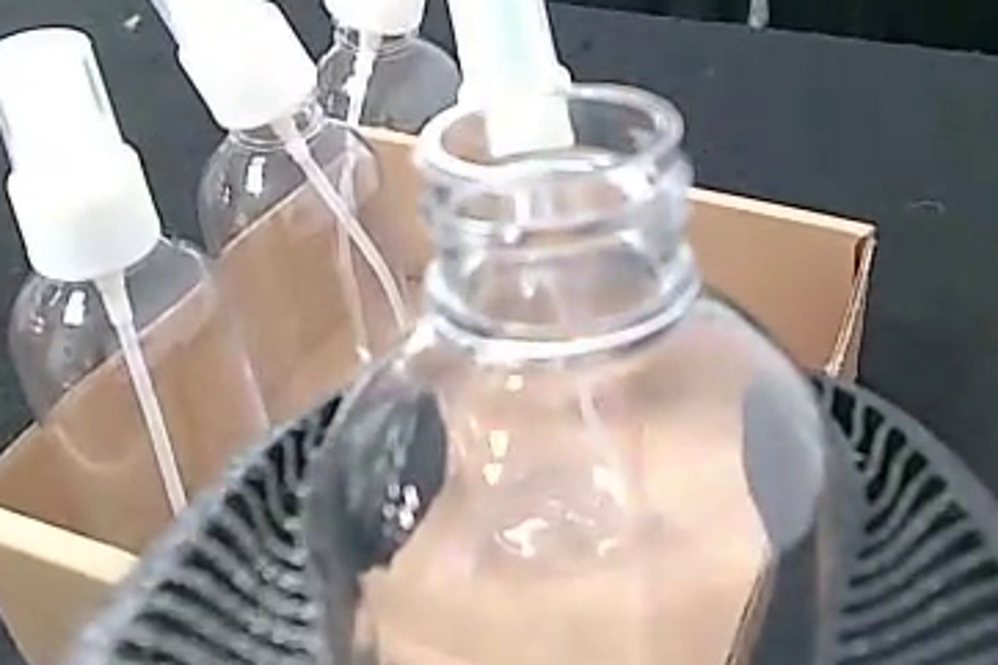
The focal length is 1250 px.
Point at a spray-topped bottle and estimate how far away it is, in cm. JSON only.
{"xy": [288, 183], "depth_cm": 26.6}
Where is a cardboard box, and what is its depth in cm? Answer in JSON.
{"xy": [789, 266], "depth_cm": 31.8}
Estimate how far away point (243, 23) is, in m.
0.245
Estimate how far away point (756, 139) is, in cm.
42.6
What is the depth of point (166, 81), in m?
0.468
